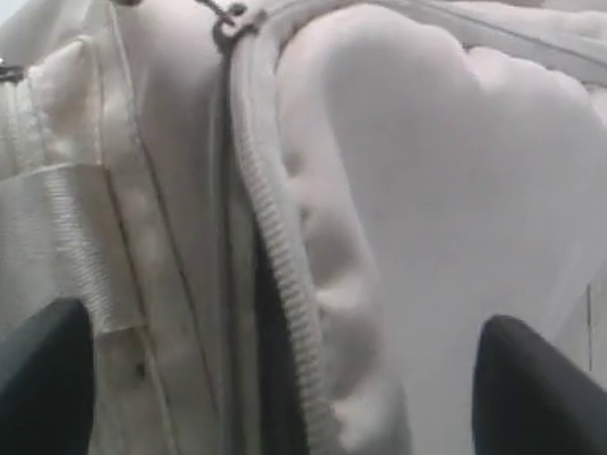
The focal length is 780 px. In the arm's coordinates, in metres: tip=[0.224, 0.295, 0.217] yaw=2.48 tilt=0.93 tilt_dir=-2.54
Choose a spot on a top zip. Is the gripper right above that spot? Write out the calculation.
Top zip: at (284, 259)
Going straight down, the gripper lands at: (191, 424)
Error right in the picture ~ 0.000 m
Error up in the picture ~ 0.019 m
Picture right, in the arm's axes = (cos(yaw), sin(yaw)) = (cos(2.48), sin(2.48)) = (-0.789, 0.614)
Picture up, in the arm's axes = (-sin(yaw), cos(yaw)) = (-0.614, -0.789)
Move = error right * picture right + error up * picture up = 0.000 * (-0.789, 0.614) + 0.019 * (-0.614, -0.789) = (-0.012, -0.015) m
Goal = tip + move = (0.224, 0.295) + (-0.012, -0.015) = (0.212, 0.280) m
Length of the move = sqrt((-0.012)**2 + (-0.015)**2) = 0.019 m
Lined up (within 0.02 m)? 0.019 < 0.02, so yes
